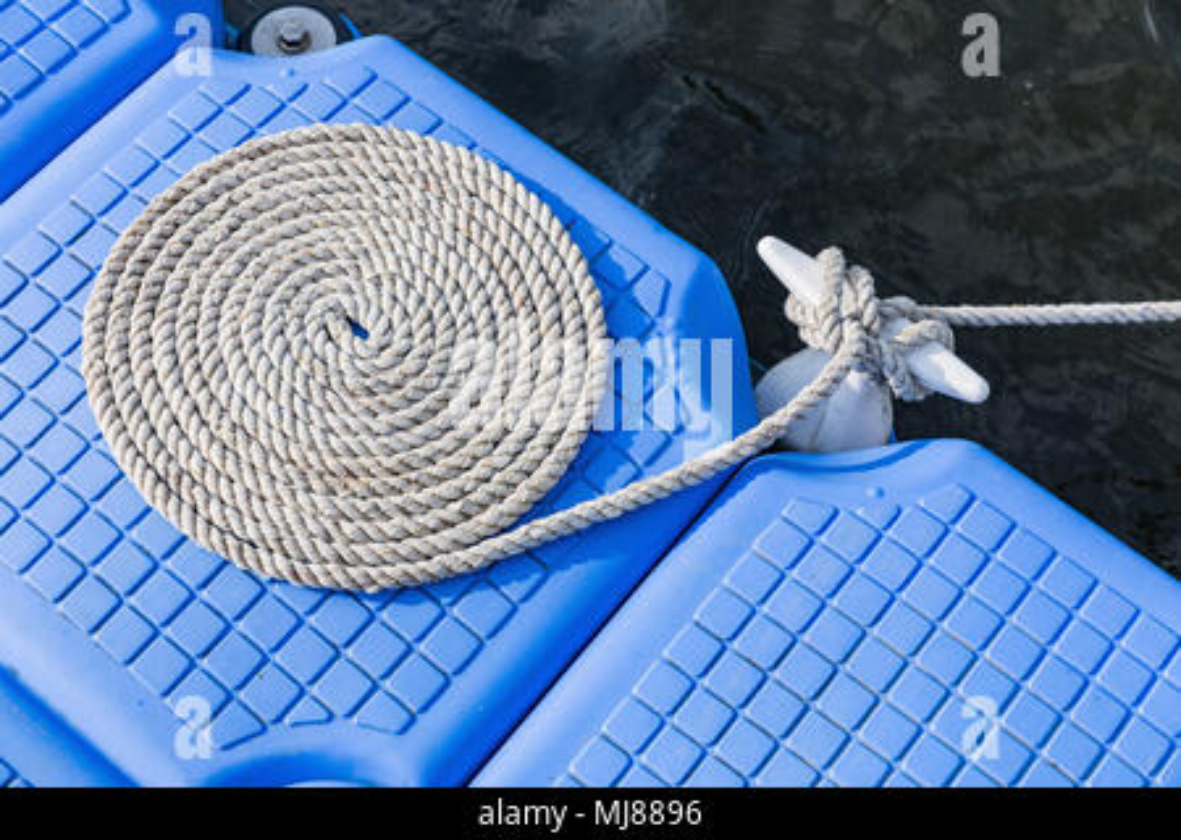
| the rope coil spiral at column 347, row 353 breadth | 40.1 cm |
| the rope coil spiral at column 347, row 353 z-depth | 160.5 cm |
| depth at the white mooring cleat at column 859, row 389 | 164.5 cm |
